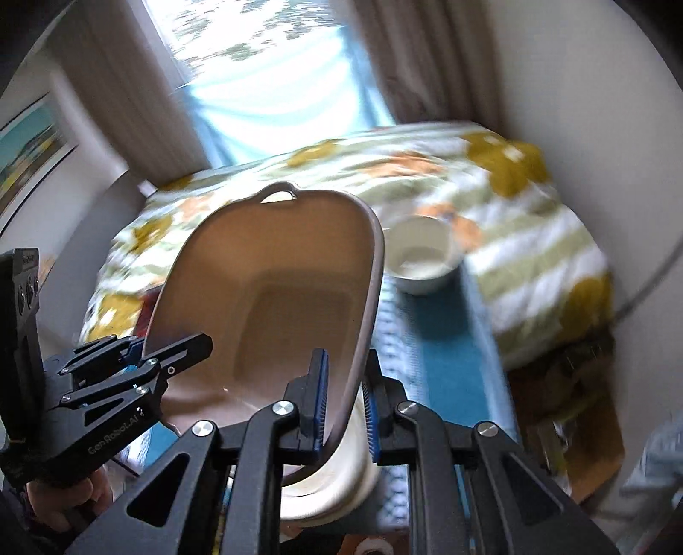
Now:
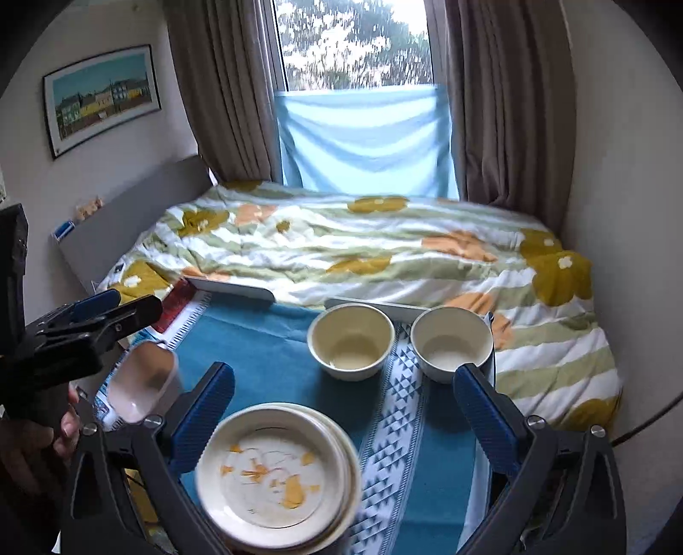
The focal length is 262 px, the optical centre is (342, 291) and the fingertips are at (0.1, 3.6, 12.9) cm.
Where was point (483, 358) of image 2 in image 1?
[457, 261]
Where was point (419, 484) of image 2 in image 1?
[435, 401]
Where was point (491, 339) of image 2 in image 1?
[455, 238]
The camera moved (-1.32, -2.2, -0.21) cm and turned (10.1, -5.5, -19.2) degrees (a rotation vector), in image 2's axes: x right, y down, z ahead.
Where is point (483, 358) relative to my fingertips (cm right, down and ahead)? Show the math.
Same point in image 1: (457, 261)
Lens distortion: too large to triangulate
Depth: about 29.6 cm
Right of the camera: about 18.4 cm
Down from the camera: about 8.6 cm
Offset = (right, down, depth) - fingertips = (18.4, 8.6, 29.6) - (0.1, 3.6, 12.9) = (18.3, 5.0, 16.7) cm
Is that point where the fingertips would close? no
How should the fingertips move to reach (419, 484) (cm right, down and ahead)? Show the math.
Same point in image 1: (435, 401)
Lens distortion: too large to triangulate
Depth: about 23.2 cm
Right of the camera: about 8.9 cm
Down from the camera: about 22.3 cm
Offset = (right, down, depth) - fingertips = (8.9, 22.3, 23.2) - (0.1, 3.6, 12.9) = (8.8, 18.7, 10.3) cm
Is that point where the fingertips would close? no
